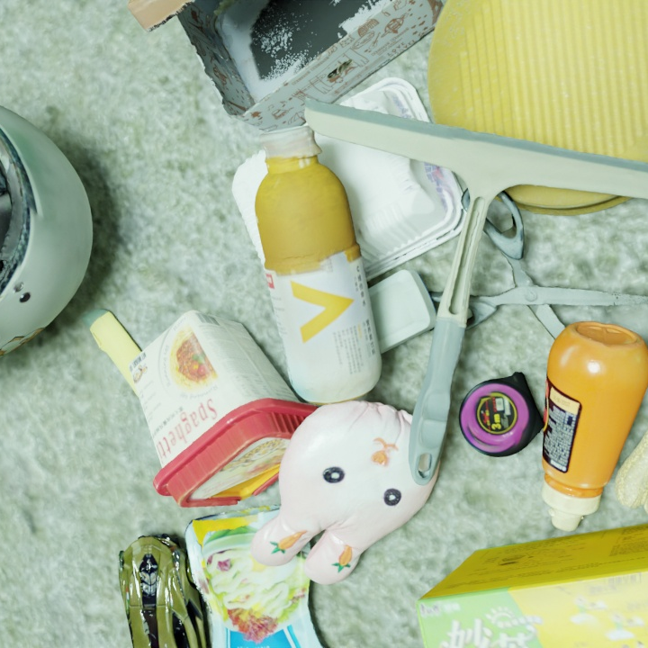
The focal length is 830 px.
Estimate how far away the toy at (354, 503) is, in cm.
61.6
